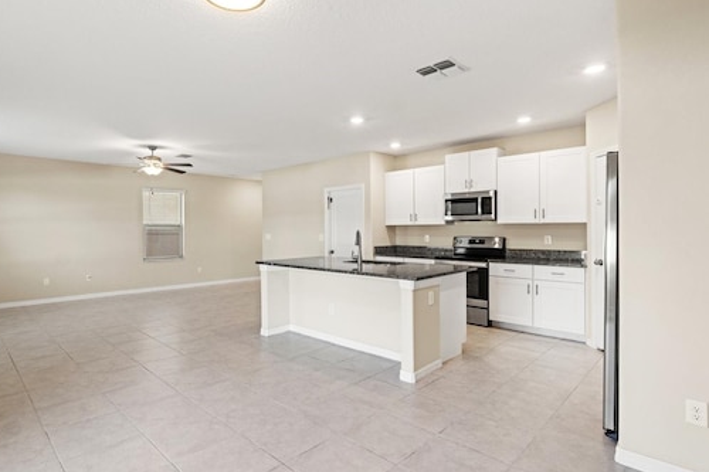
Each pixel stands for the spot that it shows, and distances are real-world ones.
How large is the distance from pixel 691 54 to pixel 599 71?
4.83 feet

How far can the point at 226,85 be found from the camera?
3.46 m

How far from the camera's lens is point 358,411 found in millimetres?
2848

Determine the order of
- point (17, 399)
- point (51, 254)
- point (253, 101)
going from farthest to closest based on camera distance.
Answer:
point (51, 254), point (253, 101), point (17, 399)

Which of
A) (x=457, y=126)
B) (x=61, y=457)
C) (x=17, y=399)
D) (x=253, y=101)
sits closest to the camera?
(x=61, y=457)

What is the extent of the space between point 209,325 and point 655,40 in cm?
530

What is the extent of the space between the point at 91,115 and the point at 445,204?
486 cm

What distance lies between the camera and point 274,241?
8.36m

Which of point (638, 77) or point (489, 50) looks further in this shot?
point (489, 50)

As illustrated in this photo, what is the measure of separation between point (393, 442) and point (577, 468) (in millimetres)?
1010

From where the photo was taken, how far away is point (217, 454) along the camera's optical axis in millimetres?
2246

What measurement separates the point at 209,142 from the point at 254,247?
4.78 metres

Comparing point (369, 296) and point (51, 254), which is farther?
point (51, 254)

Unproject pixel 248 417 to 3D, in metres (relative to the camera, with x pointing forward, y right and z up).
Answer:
(2.70, -0.76, -1.29)

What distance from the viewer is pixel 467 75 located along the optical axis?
137 inches

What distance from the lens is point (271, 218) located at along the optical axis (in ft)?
27.7

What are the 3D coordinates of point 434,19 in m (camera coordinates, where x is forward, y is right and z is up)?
(2.50, 0.50, 1.39)

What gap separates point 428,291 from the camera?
3.65 m

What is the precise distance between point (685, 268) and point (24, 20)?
4088 millimetres

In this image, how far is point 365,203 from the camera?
663 centimetres

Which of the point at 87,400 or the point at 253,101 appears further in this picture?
the point at 253,101

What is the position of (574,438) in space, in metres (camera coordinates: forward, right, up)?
(2.61, 1.39, -1.29)

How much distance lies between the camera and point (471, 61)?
3.18 meters
